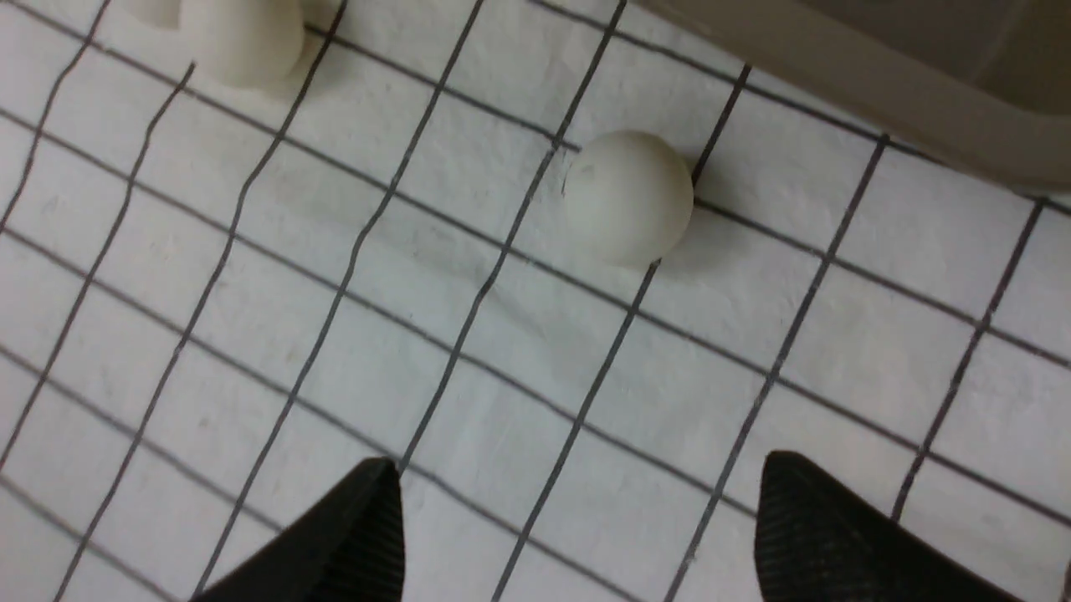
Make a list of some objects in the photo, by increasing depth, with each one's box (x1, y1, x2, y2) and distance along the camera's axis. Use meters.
1. white ball: [563, 131, 694, 267]; 0.224 m
2. white ball: [180, 0, 305, 87]; 0.266 m

